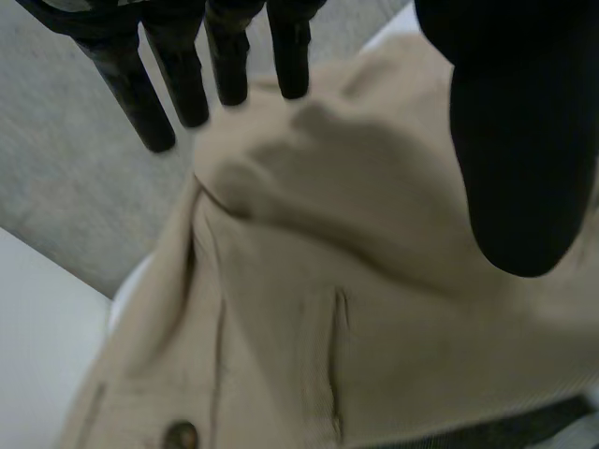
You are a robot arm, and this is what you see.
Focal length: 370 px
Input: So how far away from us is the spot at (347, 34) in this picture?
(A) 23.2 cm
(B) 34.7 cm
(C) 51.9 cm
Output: C
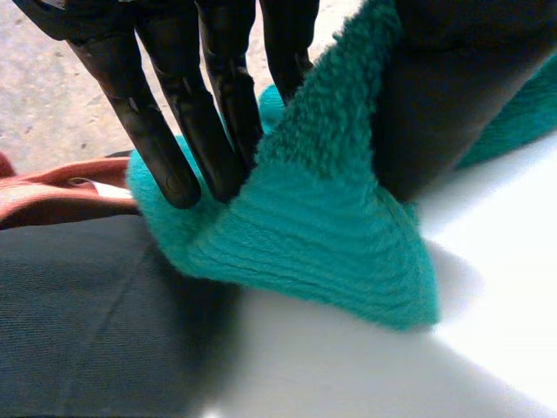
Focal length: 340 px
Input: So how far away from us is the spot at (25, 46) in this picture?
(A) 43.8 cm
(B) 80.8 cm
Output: A
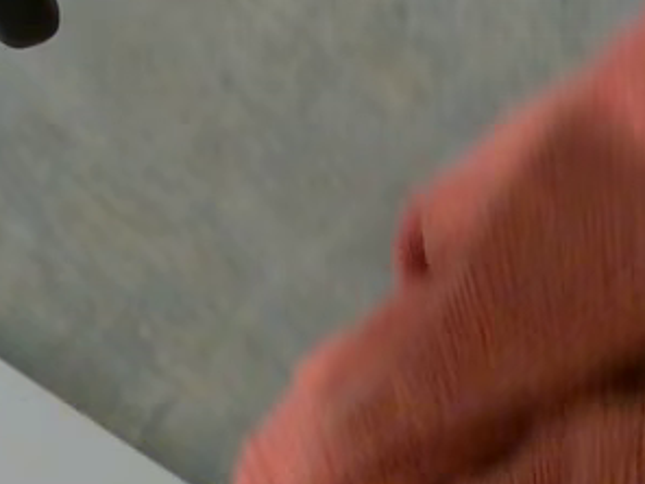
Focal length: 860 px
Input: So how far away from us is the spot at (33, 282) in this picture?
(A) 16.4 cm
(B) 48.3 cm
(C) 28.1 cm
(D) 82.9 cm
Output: B
